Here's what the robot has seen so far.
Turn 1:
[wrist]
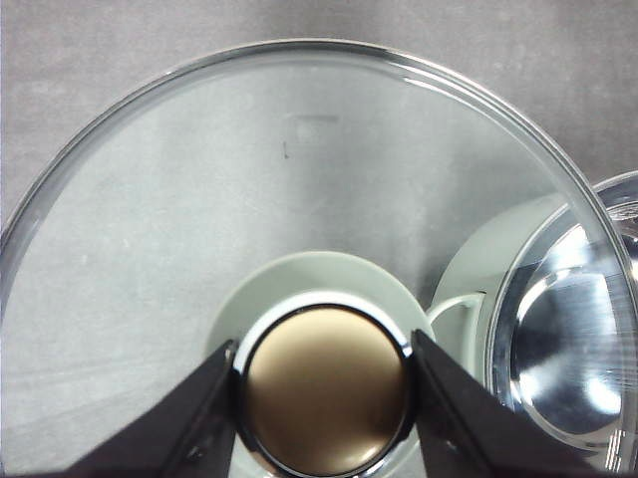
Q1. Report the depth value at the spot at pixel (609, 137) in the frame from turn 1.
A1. 41.3 cm

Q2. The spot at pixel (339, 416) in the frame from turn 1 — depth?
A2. 10.9 cm

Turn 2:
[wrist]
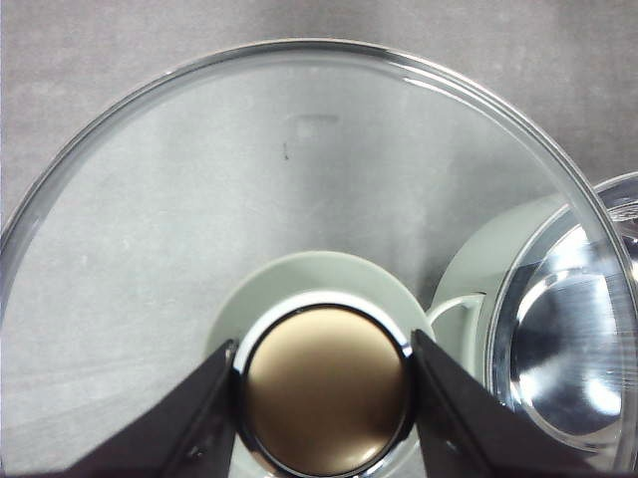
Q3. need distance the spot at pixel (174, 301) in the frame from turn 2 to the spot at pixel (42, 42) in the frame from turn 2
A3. 26.6 cm

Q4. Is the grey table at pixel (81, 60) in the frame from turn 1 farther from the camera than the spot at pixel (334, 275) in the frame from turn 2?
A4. yes

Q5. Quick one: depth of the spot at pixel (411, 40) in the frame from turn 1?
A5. 42.1 cm

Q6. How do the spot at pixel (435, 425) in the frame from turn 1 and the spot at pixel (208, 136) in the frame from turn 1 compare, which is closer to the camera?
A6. the spot at pixel (435, 425) in the frame from turn 1

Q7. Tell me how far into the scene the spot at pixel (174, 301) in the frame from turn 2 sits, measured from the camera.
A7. 38.3 cm

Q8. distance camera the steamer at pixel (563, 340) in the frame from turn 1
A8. 35.4 cm

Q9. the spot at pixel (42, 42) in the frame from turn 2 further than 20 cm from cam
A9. yes

